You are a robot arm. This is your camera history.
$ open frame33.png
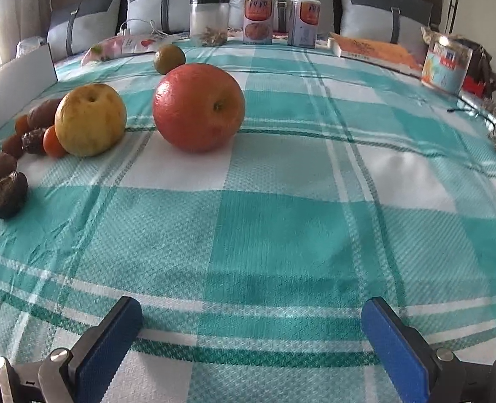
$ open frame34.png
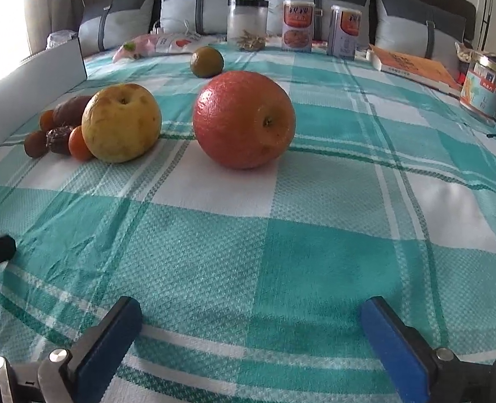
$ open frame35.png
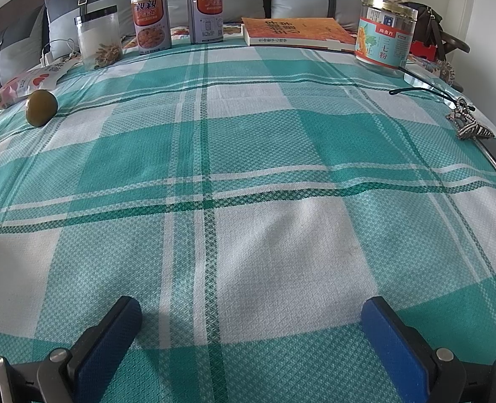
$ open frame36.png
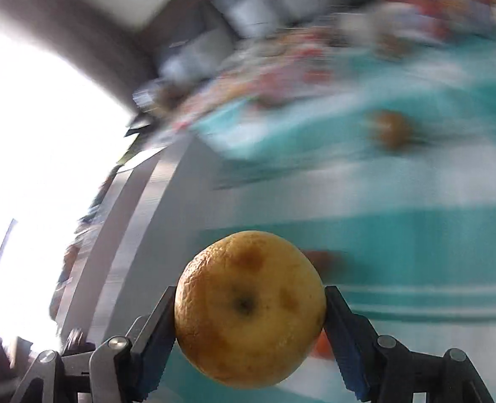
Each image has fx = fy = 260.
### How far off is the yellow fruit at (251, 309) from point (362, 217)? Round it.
19 centimeters.

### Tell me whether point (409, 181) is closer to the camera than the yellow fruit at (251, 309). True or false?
False.

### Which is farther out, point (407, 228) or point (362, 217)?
Point (362, 217).

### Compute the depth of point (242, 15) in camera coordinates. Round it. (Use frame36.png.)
106 centimeters.

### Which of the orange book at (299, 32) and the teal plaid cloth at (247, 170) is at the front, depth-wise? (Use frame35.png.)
The teal plaid cloth.

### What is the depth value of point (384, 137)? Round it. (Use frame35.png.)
20 centimeters.

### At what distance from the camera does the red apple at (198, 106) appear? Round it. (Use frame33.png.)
16 centimeters.

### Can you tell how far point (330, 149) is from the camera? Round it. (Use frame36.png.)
32 centimeters.

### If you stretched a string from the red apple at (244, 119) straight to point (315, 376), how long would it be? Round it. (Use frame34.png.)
13 centimeters.

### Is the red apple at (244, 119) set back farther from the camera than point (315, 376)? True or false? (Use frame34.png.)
True.

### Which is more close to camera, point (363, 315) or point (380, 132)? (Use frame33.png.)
Point (363, 315).

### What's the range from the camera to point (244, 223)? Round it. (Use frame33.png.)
14 centimeters.

